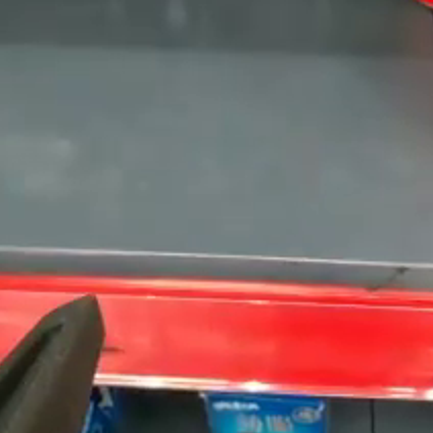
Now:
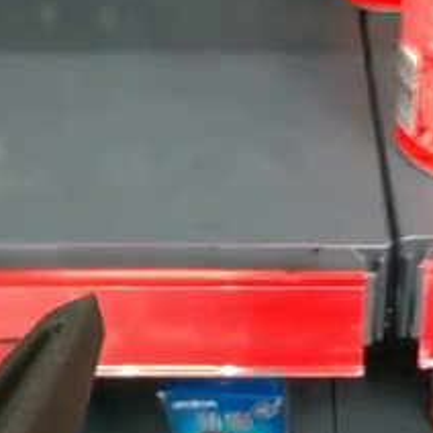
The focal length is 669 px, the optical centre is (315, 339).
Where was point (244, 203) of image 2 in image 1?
[322, 214]
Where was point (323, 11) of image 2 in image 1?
[401, 13]
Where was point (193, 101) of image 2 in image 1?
[265, 103]
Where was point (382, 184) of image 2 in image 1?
out of view
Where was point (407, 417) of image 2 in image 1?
out of view
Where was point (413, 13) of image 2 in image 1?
out of view
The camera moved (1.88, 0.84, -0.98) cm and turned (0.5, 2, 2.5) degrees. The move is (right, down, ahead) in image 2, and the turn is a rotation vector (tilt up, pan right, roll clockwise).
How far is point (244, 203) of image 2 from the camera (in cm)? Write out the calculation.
In image 1: (322, 214)
Lens distortion: small
With the camera's turn undone = (322, 214) rotated by (-0.5, -2, -2.5) degrees = (293, 220)
Shift in x = 293 - 244 = 49 px
Pixels from centre = 293 - 315 = -22 px
Depth = (focal length * move right - pixels from centre * move ahead) / shift = (669 * 1.88 - (-22) * (-0.98)) / 49 = (1257.72 - 21.56) / 49 = 1236.16 / 49 = 25.2 cm
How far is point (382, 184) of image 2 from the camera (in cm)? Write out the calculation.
In image 1: out of view, so can't triangulate
Depth ~ 25.7 cm
